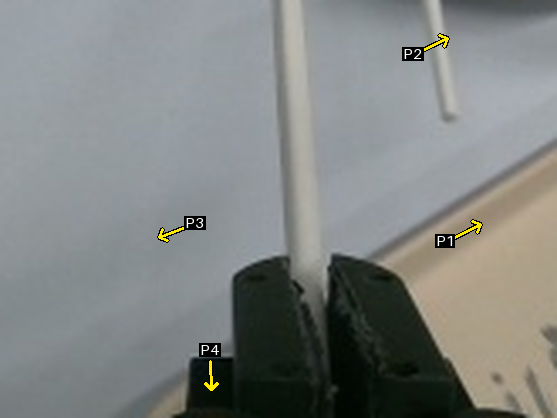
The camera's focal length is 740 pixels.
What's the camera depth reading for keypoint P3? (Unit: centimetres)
20.5 centimeters

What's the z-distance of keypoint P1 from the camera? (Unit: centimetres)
21.6 centimeters

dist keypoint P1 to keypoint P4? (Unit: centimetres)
14.7 centimeters

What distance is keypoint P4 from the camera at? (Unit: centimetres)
8.6 centimeters

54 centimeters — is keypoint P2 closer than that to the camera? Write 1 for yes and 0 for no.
1

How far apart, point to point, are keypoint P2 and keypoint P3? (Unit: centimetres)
13.0 centimeters

